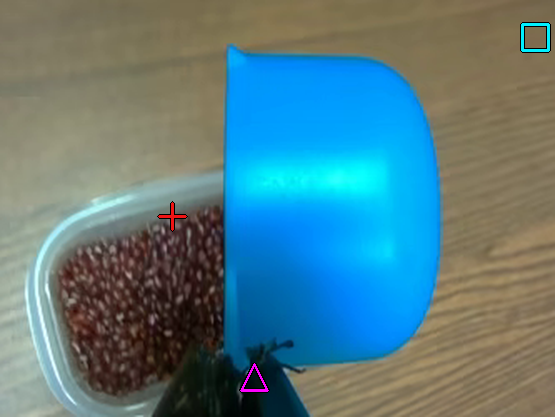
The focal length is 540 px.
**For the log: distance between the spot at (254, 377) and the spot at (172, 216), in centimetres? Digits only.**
24.7

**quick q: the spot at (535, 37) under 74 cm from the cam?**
Yes.

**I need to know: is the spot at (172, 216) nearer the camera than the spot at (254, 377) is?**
No.

